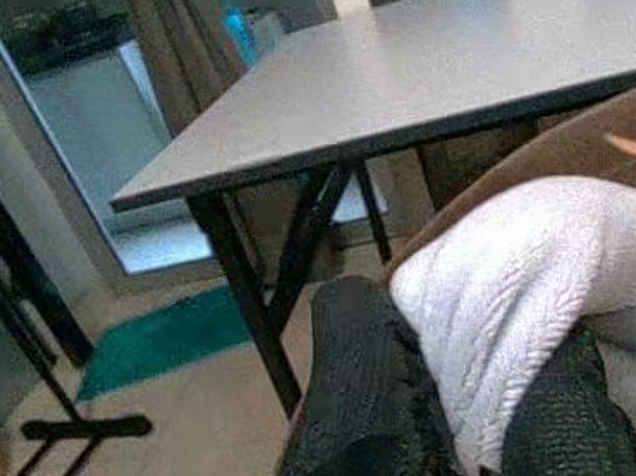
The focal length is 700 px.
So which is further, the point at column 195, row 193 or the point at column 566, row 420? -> Looks like the point at column 195, row 193.
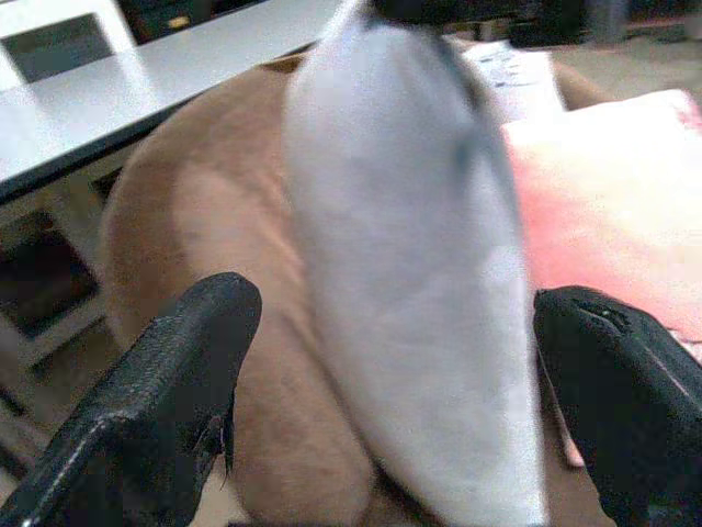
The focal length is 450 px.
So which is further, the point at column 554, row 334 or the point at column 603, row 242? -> Looks like the point at column 603, row 242.
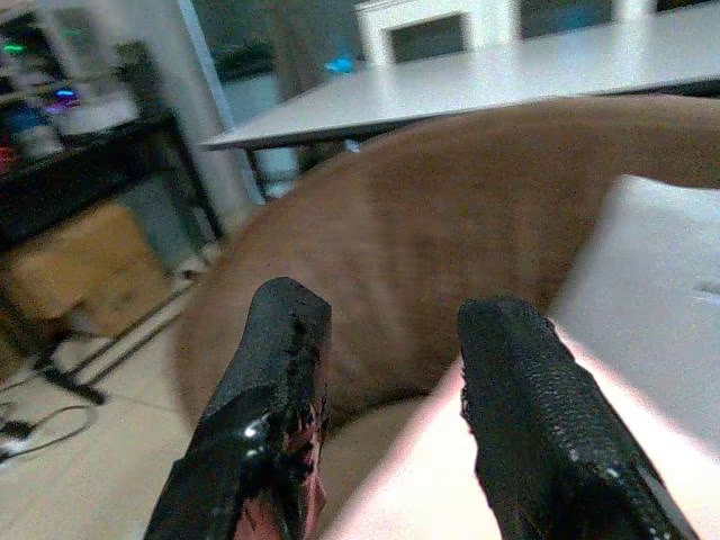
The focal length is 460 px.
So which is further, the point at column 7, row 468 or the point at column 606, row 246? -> Looks like the point at column 7, row 468.
